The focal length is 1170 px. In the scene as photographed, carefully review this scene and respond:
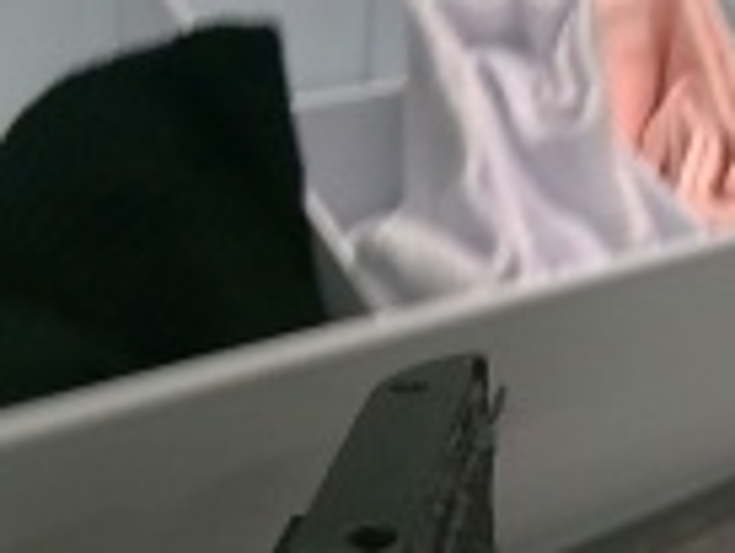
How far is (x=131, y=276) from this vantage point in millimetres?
177

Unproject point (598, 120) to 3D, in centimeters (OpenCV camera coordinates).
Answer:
(3.8, -2.5, 18.9)

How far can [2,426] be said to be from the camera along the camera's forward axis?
13.1 cm

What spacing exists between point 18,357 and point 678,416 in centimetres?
10.5

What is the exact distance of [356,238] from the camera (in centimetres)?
18.5

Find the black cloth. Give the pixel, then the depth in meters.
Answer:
(142,206), 0.180 meters

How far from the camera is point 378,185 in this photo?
0.236 meters

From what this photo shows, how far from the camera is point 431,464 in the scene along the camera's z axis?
3.27 inches

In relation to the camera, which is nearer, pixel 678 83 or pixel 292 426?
pixel 292 426

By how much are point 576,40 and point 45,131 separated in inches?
3.36

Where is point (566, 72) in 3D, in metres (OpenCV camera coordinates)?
(0.034, -0.034, 0.197)

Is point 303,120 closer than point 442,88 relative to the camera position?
No

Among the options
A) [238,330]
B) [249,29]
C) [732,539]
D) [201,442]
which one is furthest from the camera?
[732,539]

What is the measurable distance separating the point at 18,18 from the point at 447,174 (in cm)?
12.5

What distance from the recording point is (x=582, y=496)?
203mm

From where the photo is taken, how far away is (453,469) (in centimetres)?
8.6

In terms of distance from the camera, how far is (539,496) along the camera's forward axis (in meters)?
0.195

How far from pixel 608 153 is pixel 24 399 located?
9.6cm
